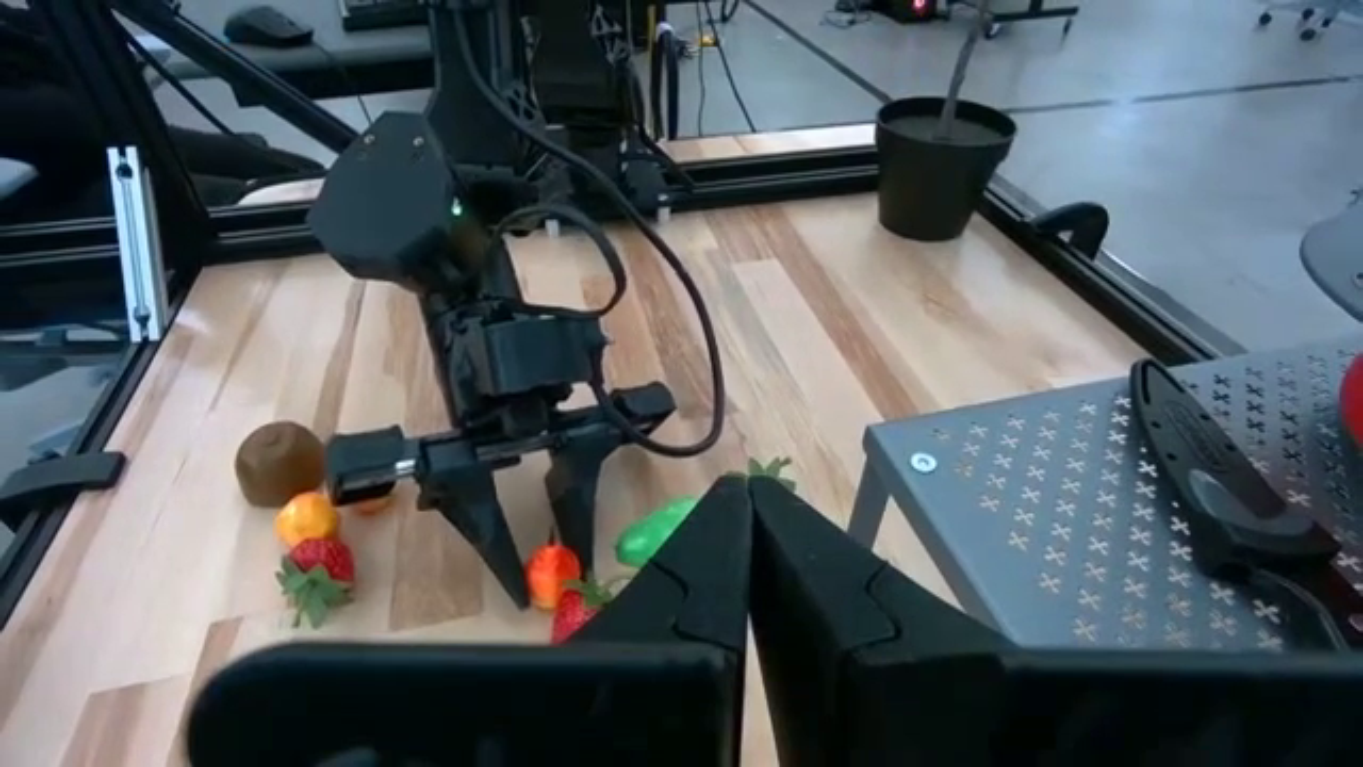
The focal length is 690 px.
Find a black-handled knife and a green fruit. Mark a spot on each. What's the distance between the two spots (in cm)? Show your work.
Black-handled knife: pixel (1266, 546), depth ≈ 20.1 cm
Green fruit: pixel (635, 542), depth ≈ 37.2 cm
Gap in the image plane ≈ 19.9 cm
Depth gap = 37.2 - 20.1 = 17.1 cm
Total distance = sqrt(gap in the image plane^2 + depth gap^2) = sqrt(19.9^2 + 17.1^2) = 26.2 cm
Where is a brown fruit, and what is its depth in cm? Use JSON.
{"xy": [282, 469], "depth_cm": 39.4}
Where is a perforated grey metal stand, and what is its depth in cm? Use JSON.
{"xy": [1019, 478], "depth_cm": 23.9}
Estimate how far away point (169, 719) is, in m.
0.308
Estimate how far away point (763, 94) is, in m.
3.470
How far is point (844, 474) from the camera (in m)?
0.423
